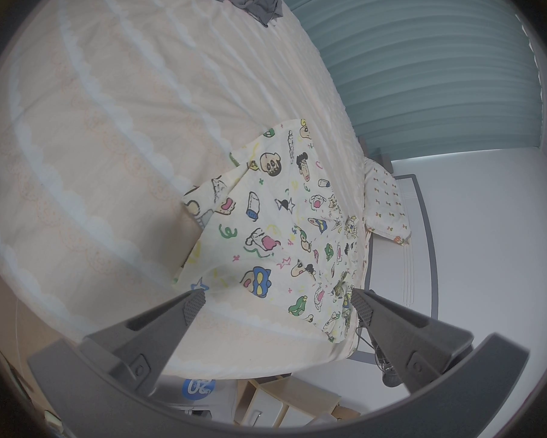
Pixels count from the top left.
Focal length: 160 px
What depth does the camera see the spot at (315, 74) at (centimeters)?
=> 50.5
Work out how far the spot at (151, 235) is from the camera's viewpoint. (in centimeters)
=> 11.2
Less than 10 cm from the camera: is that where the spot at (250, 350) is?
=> no
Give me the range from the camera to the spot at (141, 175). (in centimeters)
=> 10.6
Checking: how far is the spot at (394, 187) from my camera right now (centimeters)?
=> 105.2
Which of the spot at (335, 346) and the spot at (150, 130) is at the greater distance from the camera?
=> spot at (335, 346)
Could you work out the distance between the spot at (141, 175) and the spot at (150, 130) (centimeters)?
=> 4.4
